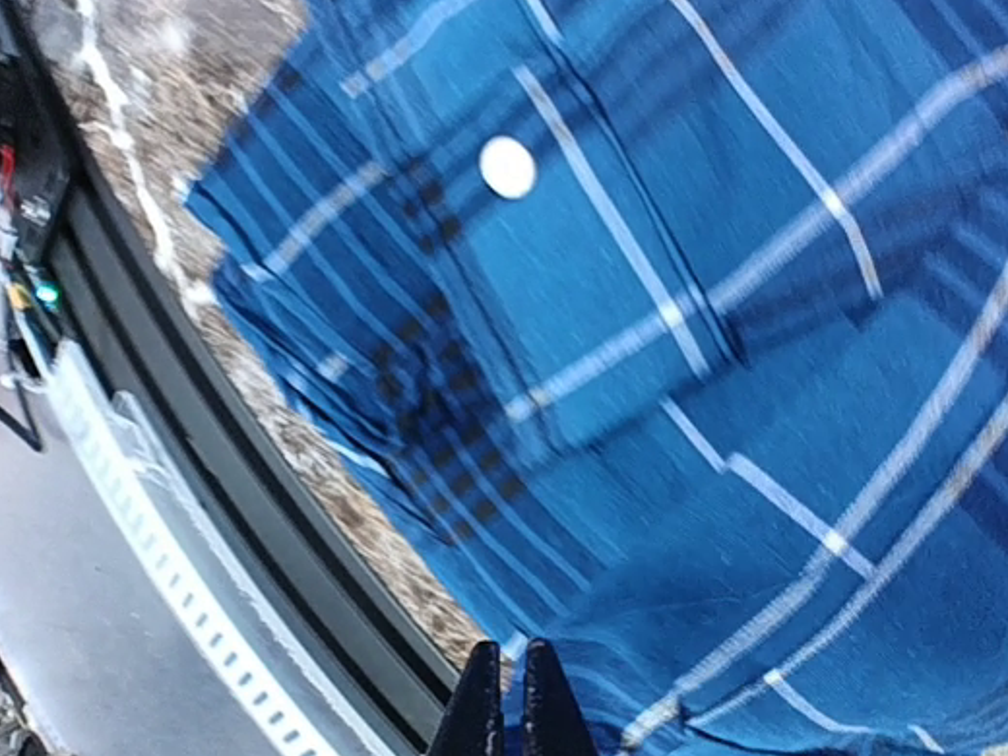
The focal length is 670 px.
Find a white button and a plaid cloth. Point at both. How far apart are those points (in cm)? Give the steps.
White button: at (508, 167), depth ≈ 15.3 cm
Plaid cloth: at (896, 212), depth ≈ 12.2 cm
Difference in the image plane ≈ 8.3 cm
Depth difference = 15.3 − 12.2 = 3.1 cm
Distance = √(difference in the image plane² + depth difference²) = √(8.3² + 3.1²) = 8.9 cm
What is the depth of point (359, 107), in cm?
17.0
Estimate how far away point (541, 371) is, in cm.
15.7
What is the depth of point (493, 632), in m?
0.180
